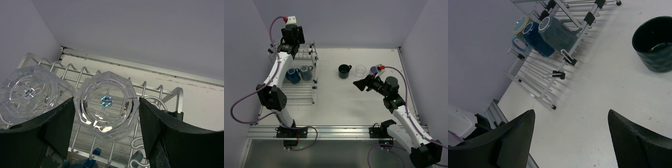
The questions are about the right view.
Is the dark green mug at (660, 44) still farther away than 60 centimeters along the line the tool tip is pointing?
a. Yes
b. No
Answer: b
Would you need to slide right to line up with the dark green mug at (660, 44)?
a. No
b. Yes
Answer: b
